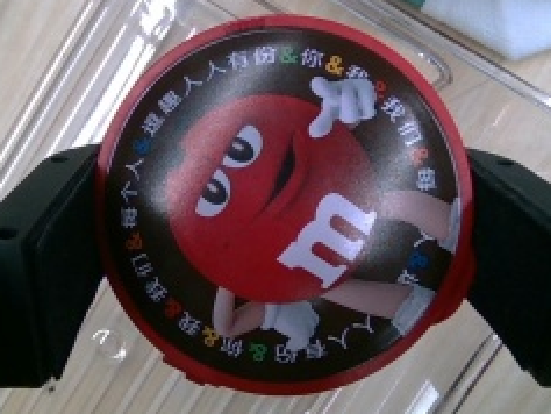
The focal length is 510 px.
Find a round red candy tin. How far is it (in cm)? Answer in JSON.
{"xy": [282, 173], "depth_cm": 7.6}
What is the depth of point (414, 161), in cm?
7.6
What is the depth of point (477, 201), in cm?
8.2
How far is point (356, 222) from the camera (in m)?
0.076
